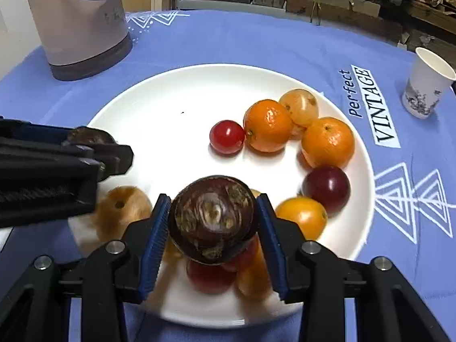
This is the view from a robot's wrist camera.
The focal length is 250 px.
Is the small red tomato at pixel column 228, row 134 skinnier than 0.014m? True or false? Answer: False.
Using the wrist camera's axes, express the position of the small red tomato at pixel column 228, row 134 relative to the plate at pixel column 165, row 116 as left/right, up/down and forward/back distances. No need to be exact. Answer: Right by 0.06m, down by 0.02m, back by 0.05m.
